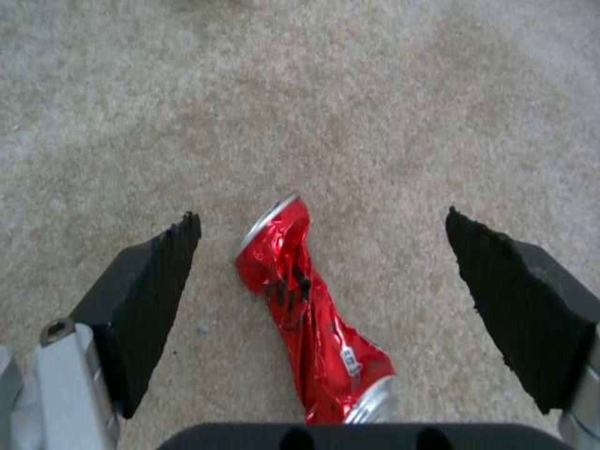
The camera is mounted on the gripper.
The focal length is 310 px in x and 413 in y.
- What's the distance to pixel [519, 289] from the camera position? Roughly is fine. Use a full sentence.
- The range from the camera to pixel [519, 289] is 9 cm.
- Looking at this photo, what's the depth of the can at [306, 306]? Roughly is fine. Use a full sentence.
- From the viewpoint of this photo, the can at [306, 306] is 17 cm away.
- Q: distance between pixel [183, 92] and the can at [306, 306]? Roughly is fine. Tell me briefly.
- Straight-line distance, pixel [183, 92] to the can at [306, 306]: 18 cm.
